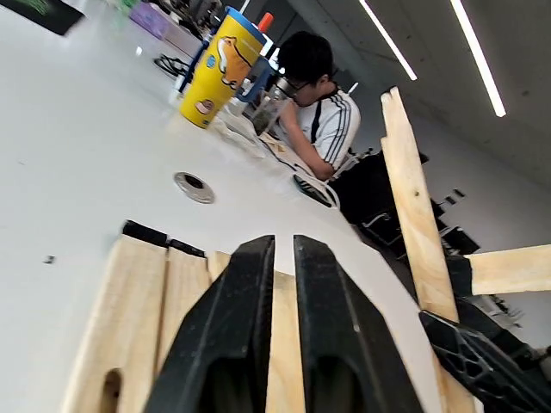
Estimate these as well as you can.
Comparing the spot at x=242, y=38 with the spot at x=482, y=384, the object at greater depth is the spot at x=242, y=38.
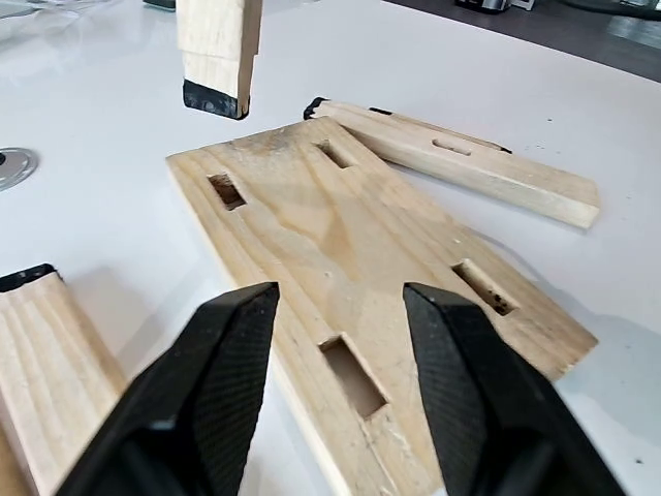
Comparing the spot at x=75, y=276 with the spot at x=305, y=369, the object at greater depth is the spot at x=75, y=276.
